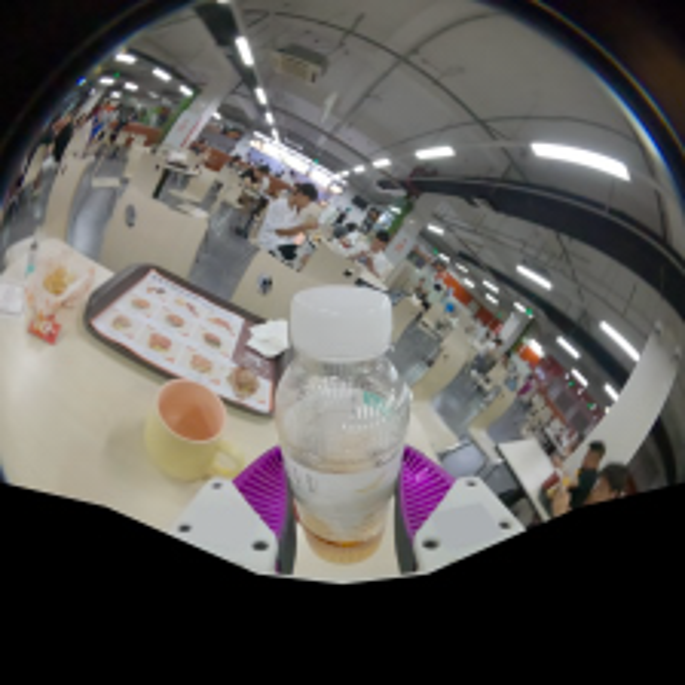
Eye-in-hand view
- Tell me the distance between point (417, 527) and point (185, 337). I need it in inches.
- Approximately 18.8 inches.
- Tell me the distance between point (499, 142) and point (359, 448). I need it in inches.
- Approximately 128.4 inches.
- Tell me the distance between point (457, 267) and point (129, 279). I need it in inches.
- Approximately 327.4 inches.
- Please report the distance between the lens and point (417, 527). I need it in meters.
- Approximately 0.071 meters.
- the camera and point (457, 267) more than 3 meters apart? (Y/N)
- Y.
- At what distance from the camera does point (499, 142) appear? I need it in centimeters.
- Approximately 183.0 centimeters.
